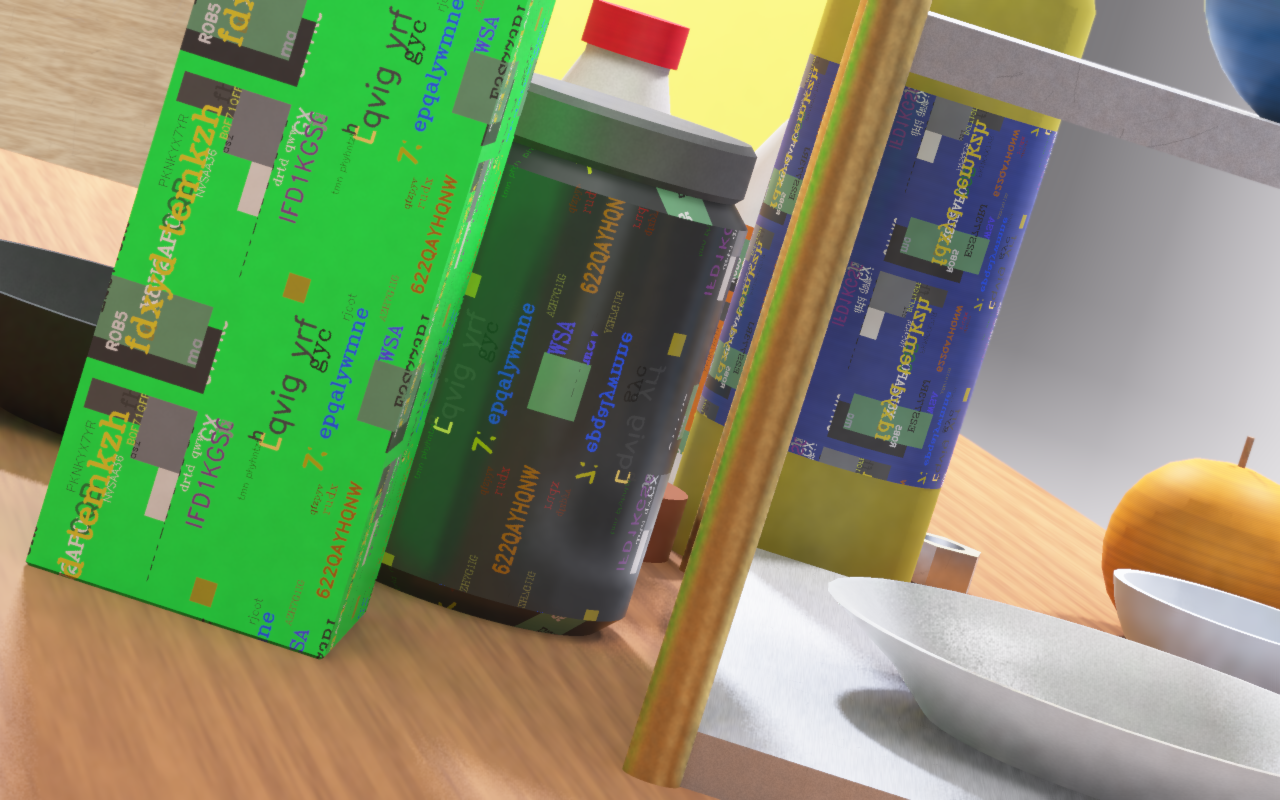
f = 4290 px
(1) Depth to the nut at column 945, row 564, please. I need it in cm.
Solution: about 134.7cm
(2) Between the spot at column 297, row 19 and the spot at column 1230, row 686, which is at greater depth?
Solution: the spot at column 1230, row 686
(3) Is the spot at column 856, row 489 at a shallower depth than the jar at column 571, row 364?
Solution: no
